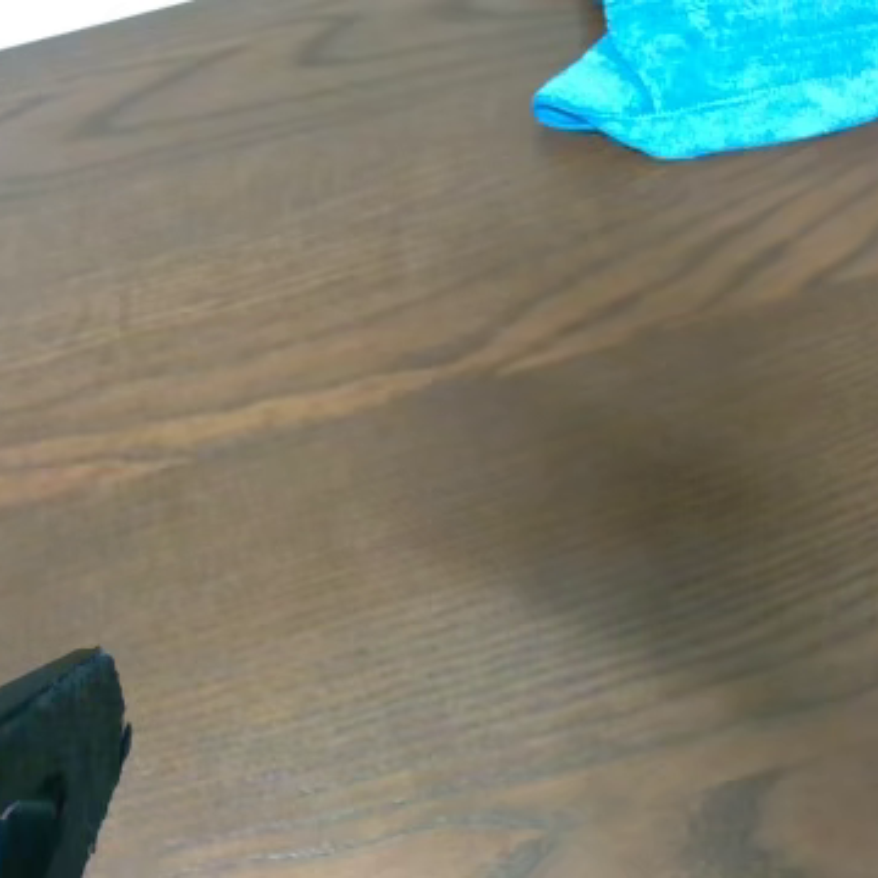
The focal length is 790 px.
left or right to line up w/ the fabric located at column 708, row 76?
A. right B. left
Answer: A
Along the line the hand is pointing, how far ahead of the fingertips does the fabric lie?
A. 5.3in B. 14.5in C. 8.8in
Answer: B
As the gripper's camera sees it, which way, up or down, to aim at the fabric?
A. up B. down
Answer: A
